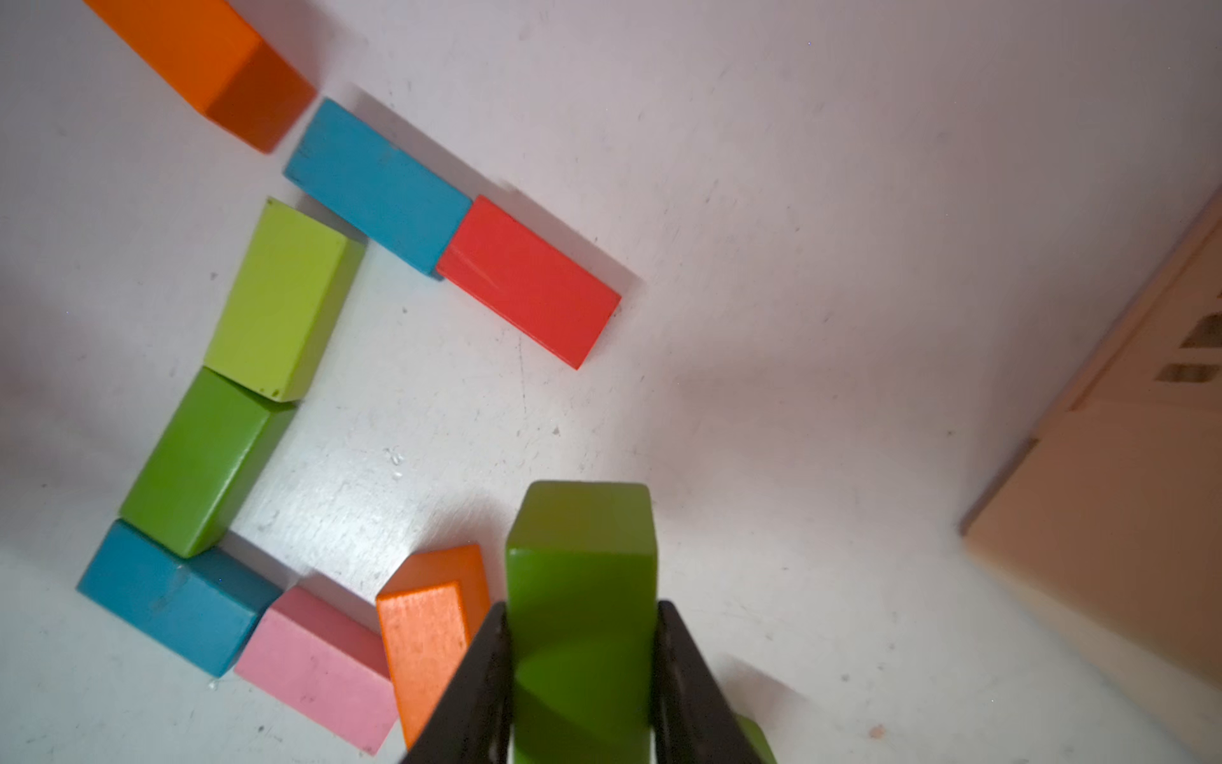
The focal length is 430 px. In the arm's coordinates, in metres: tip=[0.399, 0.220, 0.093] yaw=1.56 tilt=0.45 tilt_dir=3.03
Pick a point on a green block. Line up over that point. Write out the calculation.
Green block: pixel (581, 561)
Where the gripper would land: (593, 625)
Gap right in the picture ≈ -0.002 m
Gap up in the picture ≈ 0.019 m
Picture right, in the arm's axes = (cos(yaw), sin(yaw)) = (cos(1.56), sin(1.56)) = (0.011, 1.000)
Picture up, in the arm's axes = (-sin(yaw), cos(yaw)) = (-1.000, 0.011)
Move = gap right · picture right + gap up · picture up = -0.002 · (0.011, 1.000) + 0.019 · (-1.000, 0.011) = (-0.019, -0.002) m
Target = tip + move = (0.399, 0.220) + (-0.019, -0.002) = (0.380, 0.218) m
Length of the move = √((-0.019)² + (-0.002)²) = 0.019 m
Lined up before the move (within 0.02 m)? 0.019 < 0.02, so yes
